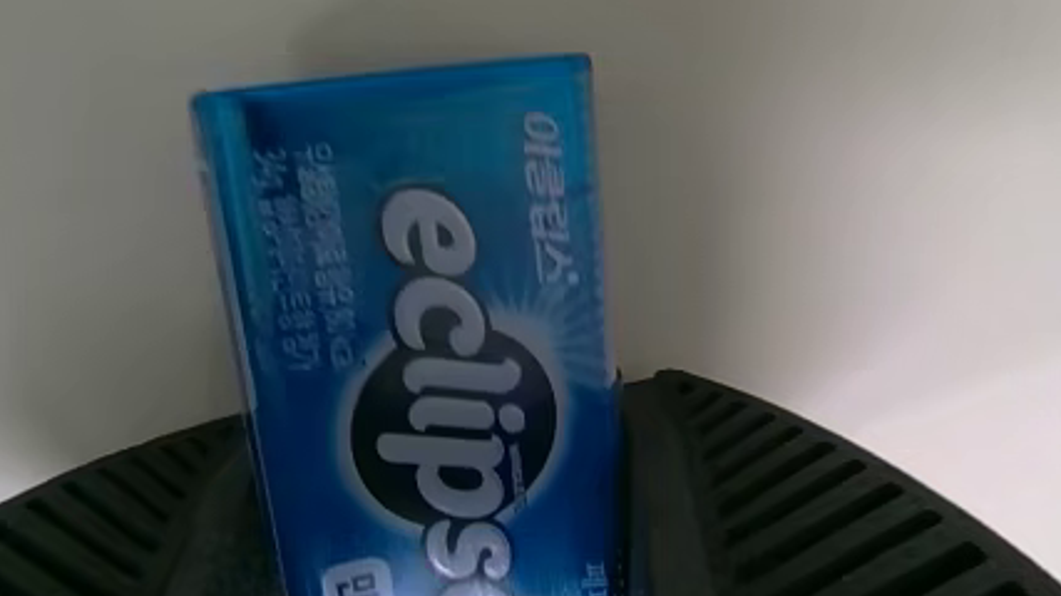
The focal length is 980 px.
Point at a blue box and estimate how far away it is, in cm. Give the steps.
Position in the image: (406, 219)
Edge pixels: (257, 450), (615, 410)
Size in the image = √((615 − 257)² + (450 − 410)²) = 360 px
Real size ≈ 3.5 cm
Depth = focal length × real size ÷ size in the image = 980 × 3.5 ÷ 360 = 9.5 cm
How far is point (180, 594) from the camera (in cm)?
8.0
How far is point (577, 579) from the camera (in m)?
0.10
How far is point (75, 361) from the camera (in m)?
0.12
